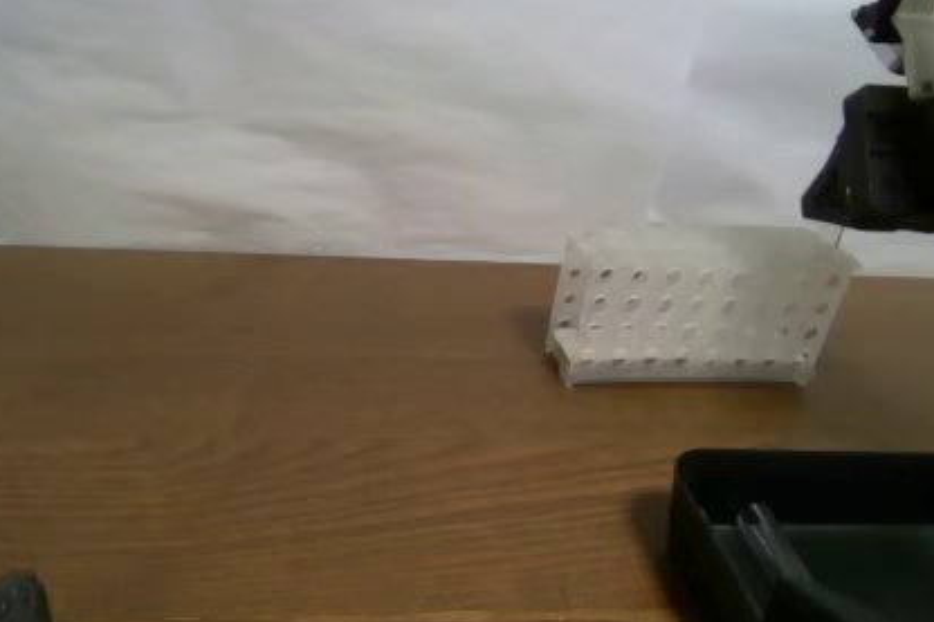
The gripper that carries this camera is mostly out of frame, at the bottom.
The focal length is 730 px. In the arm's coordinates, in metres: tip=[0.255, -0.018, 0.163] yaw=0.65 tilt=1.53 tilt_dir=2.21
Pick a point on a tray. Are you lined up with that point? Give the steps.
Tray: pixel (719, 551)
Spot straight below the gripper: below the picture
Error right in the picture ≈ 0.136 m
Error up in the picture ≈ 0.156 m
Picture right, in the arm's axes = (cos(yaw), sin(yaw)) = (cos(0.65), sin(0.65)) = (0.796, 0.605)
Picture up, in the arm's axes = (-sin(yaw), cos(yaw)) = (-0.605, 0.796)
Move = error right × picture right + error up × picture up = 0.136 × (0.796, 0.605) + 0.156 × (-0.605, 0.796) = (0.014, 0.206) m
Goal = tip + move = (0.255, -0.018) + (0.014, 0.206) = (0.269, 0.188) m
Distance to move = √(0.014² + 0.206²) = 0.206 m
Lined up (within 0.02 m)? 0.206 ≥ 0.02, so no
